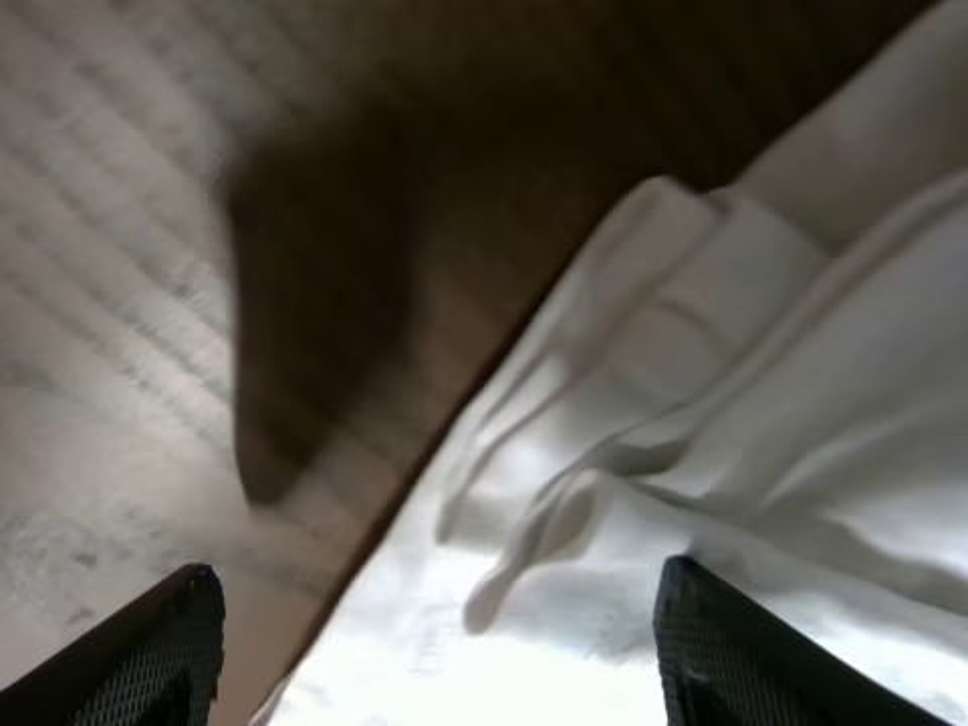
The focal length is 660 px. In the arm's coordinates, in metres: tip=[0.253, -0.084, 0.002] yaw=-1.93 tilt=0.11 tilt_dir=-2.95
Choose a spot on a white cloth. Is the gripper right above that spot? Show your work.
White cloth: at (708, 303)
Where the gripper would land: (415, 552)
Error right in the image ≈ 0.035 m
Error up in the image ≈ 0.044 m
Image right, in the arm's axes = (cos(yaw), sin(yaw)) = (cos(-1.93), sin(-1.93)) = (-0.352, -0.936)
Image up, in the arm's axes = (-sin(yaw), cos(yaw)) = (0.936, -0.352)
Move = error right * image right + error up * image up = 0.035 * (-0.352, -0.936) + 0.044 * (0.936, -0.352) = (0.029, -0.048) m
New position = tip + move = (0.253, -0.084) + (0.029, -0.048) = (0.282, -0.132) m
Length of the move = sqrt(0.029^2 + (-0.048)^2) = 0.056 m
Lined up (within 0.02 m)? 0.056 >= 0.02, so no
